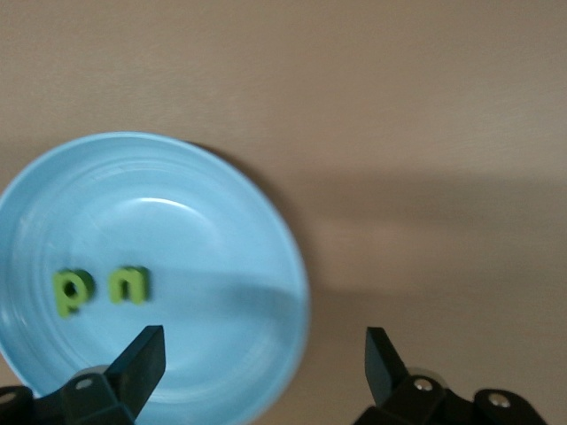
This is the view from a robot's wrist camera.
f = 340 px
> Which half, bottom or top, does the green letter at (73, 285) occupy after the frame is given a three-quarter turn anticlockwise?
top
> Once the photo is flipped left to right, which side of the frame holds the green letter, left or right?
right
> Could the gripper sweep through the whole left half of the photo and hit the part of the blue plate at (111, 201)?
yes
